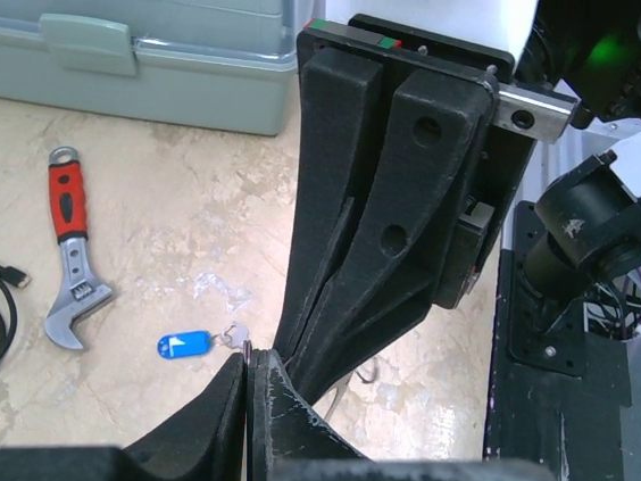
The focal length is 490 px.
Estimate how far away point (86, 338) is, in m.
0.45
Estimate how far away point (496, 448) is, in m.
0.41
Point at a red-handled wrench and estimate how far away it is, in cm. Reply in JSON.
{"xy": [84, 292], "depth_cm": 45.7}
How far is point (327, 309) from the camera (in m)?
0.15
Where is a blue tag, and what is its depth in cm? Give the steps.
Position in the image: (188, 343)
Edges: (158, 348), (210, 341)
Span in the image = √((210 - 158)² + (348 - 341)²) = 52 px
Actual span ≈ 4.8 cm
Depth = focal length · actual span / span in the image = 490 · 4.8 / 52 = 45.2 cm
